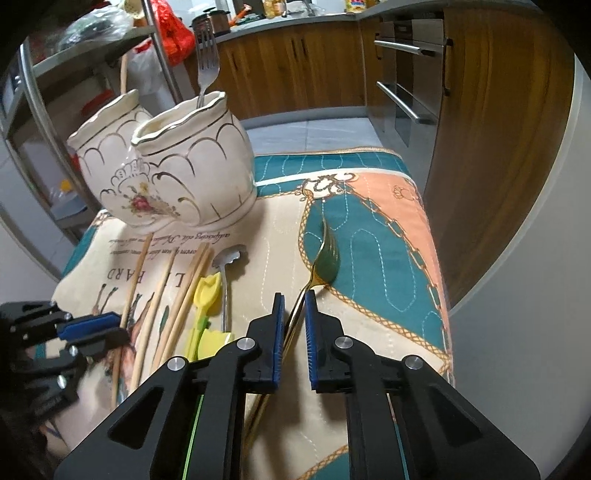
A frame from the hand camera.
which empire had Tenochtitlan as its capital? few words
the Aztec Empire
Could you figure out which of the point at (302, 92) and the spot at pixel (325, 259) is farther away?
The point at (302, 92).
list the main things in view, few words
ceramic holder, fork, chopsticks, metal utensils, yellow utensil, patterned cloth, gripper, wood cabinets, oven, metal shelf
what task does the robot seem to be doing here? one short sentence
It seems to be sorting utensils and chopsticks into a ceramic holder.
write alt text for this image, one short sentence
A black two-jaw gripper reaches over a patterned cloth with utensils and a white ceramic holder in a kitchen.
